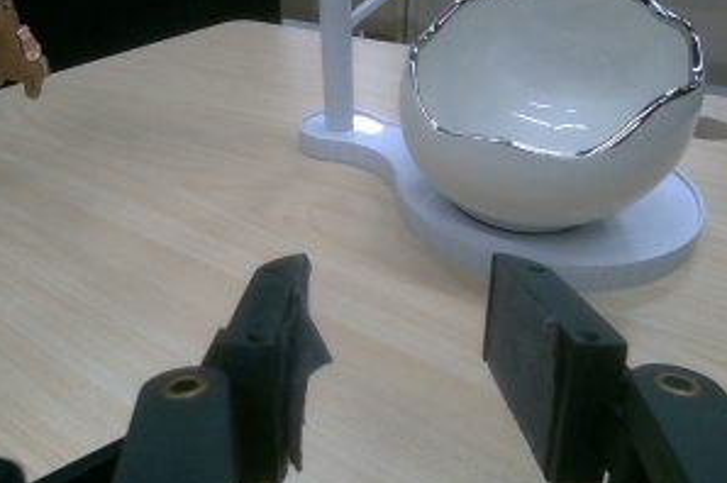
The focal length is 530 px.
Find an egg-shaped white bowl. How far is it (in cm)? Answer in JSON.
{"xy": [555, 76], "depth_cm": 28.4}
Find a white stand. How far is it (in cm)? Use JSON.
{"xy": [615, 254], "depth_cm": 24.7}
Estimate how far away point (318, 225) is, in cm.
29.4
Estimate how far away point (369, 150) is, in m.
0.341
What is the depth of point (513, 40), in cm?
28.1
